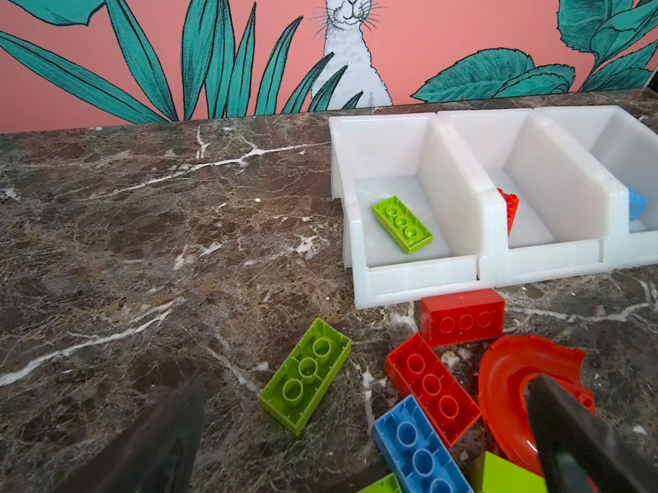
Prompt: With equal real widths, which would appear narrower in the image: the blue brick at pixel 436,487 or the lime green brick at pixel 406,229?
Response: the lime green brick

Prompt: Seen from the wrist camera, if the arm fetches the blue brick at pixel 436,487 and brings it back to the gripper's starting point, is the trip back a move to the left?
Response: yes

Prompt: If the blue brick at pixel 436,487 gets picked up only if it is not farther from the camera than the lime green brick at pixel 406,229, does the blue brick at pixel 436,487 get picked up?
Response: yes

